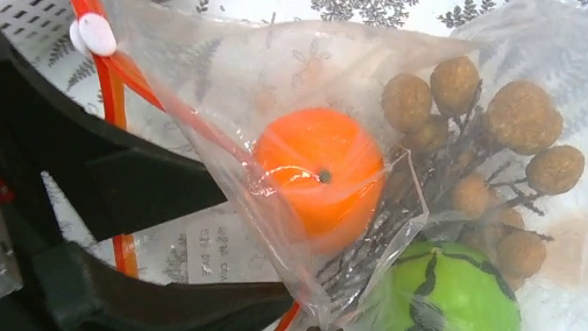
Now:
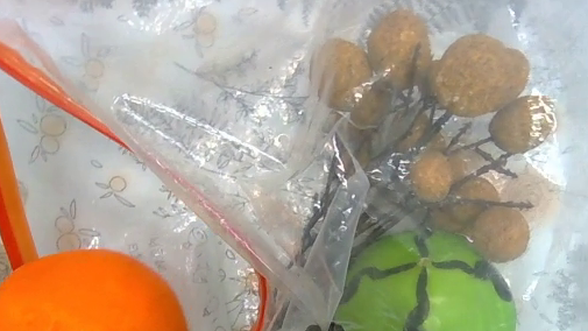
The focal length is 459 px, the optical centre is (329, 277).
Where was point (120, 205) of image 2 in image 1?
hidden
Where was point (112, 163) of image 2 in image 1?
hidden
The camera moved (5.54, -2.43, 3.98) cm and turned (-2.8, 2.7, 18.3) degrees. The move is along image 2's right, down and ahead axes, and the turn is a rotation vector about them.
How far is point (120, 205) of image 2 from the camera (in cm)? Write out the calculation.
Match in image 1: hidden, so can't triangulate
Depth by eye ≈ 24.2 cm
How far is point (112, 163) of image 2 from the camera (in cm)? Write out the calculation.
Match in image 1: hidden, so can't triangulate
Depth by eye ≈ 23.8 cm
